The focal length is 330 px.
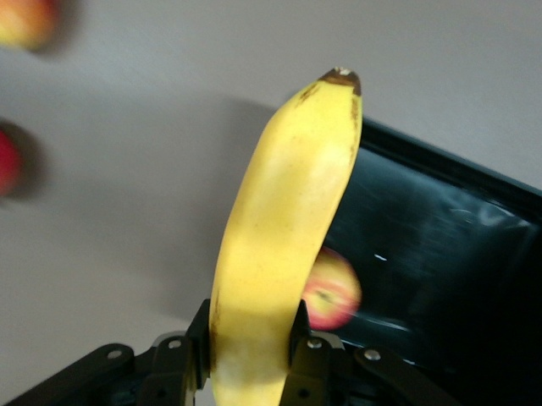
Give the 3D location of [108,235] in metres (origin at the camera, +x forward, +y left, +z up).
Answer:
(0.347, 0.175, -0.031)

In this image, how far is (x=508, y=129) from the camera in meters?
0.329

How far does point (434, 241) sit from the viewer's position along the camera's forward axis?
35.6cm

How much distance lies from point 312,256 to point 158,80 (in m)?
0.268

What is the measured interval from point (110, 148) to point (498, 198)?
15.94 inches

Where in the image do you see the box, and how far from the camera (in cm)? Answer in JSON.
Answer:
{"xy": [449, 255], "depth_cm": 36.1}

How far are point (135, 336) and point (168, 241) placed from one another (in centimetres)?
12.6

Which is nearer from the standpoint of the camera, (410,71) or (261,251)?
(261,251)

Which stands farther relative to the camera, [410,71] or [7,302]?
[7,302]

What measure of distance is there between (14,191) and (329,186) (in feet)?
1.185

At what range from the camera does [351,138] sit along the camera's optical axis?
0.346 feet

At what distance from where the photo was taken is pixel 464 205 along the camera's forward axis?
13.69 inches

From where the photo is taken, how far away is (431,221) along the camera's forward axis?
350mm

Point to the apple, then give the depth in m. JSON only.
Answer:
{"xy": [338, 296], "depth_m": 0.292}

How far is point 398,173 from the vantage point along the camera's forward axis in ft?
1.105

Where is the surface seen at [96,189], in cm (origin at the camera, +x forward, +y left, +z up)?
(33.3, 18.2, 1.8)

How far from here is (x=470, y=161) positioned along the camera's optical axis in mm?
335

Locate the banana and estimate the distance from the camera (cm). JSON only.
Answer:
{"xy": [284, 229], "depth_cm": 11.0}

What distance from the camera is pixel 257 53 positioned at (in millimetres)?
306

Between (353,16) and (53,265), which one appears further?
(53,265)
